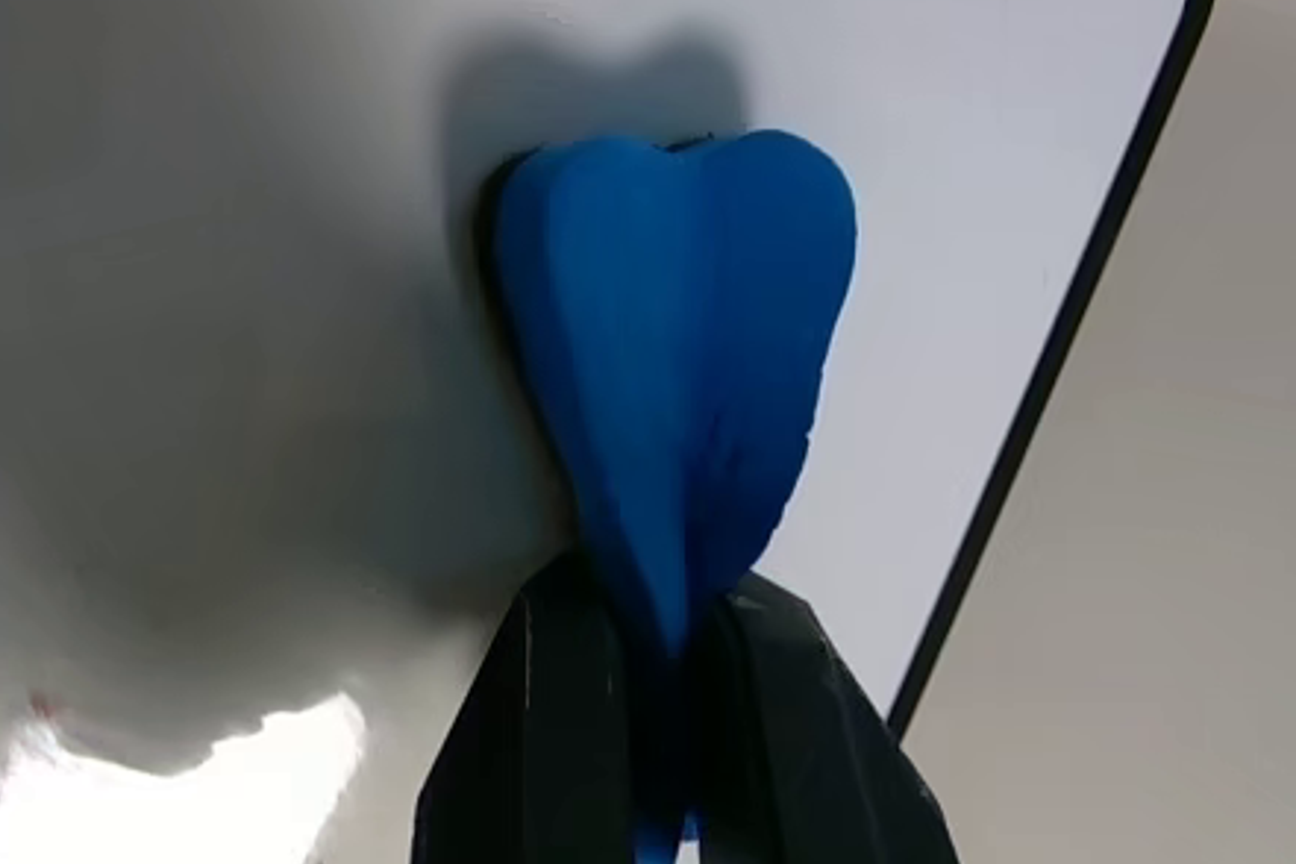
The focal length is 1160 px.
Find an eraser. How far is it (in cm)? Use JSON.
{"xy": [677, 342], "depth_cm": 10.6}
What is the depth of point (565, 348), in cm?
10.2
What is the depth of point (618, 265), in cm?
10.2
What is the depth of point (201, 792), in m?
0.120
